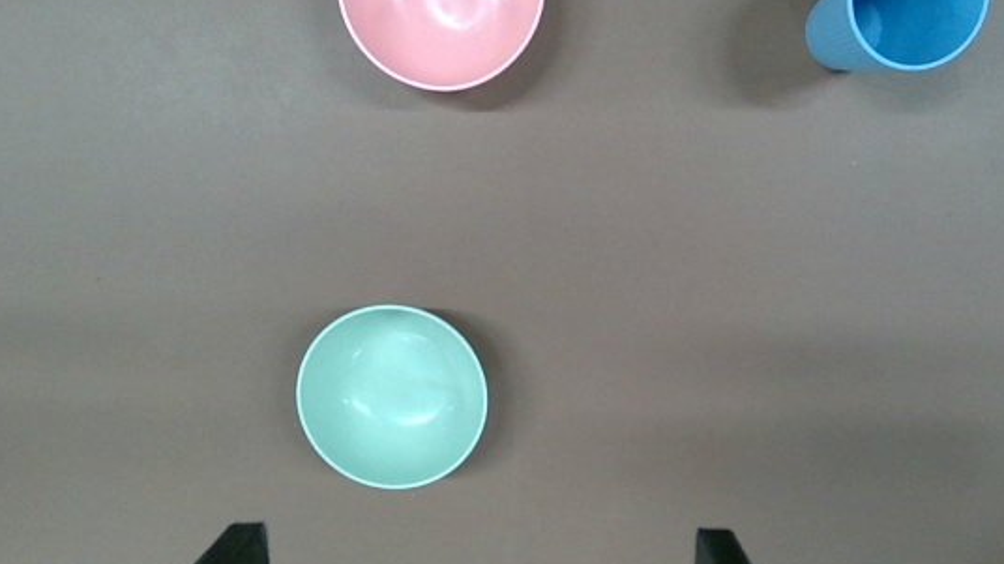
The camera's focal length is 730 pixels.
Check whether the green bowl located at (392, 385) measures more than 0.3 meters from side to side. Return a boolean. false
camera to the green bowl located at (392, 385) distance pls 56 centimeters
